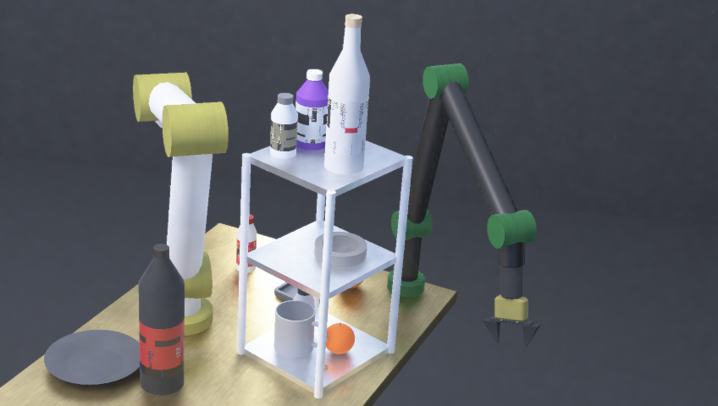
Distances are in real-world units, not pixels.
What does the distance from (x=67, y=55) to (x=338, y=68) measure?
10.819 ft

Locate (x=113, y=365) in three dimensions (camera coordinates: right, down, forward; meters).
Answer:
(-0.502, 0.334, 2.490)

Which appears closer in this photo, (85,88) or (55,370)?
(55,370)

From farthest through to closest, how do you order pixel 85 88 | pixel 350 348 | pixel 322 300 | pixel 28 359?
pixel 85 88
pixel 28 359
pixel 350 348
pixel 322 300

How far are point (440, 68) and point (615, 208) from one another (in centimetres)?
304.7

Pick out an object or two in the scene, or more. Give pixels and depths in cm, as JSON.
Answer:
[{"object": "bottle", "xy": [312, 112], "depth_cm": 237.3}, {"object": "mug", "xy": [295, 328], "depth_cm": 251.1}]

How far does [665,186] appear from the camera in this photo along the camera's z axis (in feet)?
17.451

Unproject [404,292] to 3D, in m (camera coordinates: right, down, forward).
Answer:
(0.105, 0.206, 2.808)

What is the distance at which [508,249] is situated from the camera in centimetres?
237.1

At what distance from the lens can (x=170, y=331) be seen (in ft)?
7.734

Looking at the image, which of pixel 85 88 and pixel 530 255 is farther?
pixel 85 88

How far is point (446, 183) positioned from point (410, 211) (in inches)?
105.81

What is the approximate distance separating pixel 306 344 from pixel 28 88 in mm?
3228

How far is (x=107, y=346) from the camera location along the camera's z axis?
2.547 metres

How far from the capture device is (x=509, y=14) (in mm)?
5038

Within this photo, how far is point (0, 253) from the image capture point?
15.554ft

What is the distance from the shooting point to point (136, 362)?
2483 millimetres

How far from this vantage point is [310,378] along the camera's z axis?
2479 mm
